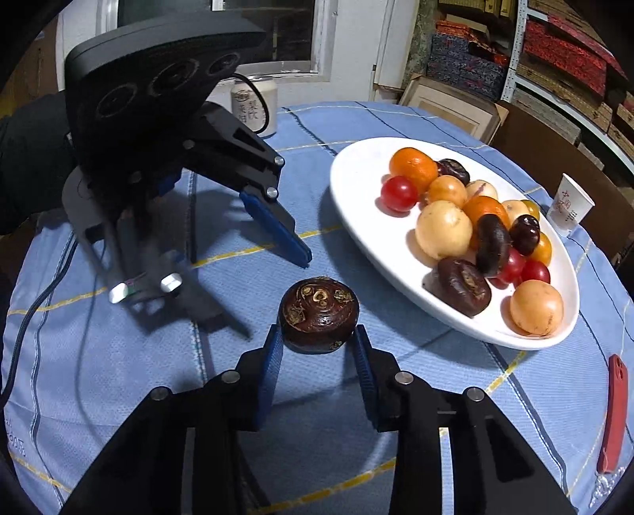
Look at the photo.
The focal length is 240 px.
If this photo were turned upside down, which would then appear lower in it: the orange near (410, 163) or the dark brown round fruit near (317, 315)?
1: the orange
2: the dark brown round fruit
1: the orange
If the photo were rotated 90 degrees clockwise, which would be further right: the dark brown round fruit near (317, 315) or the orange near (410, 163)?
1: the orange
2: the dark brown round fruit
1: the orange
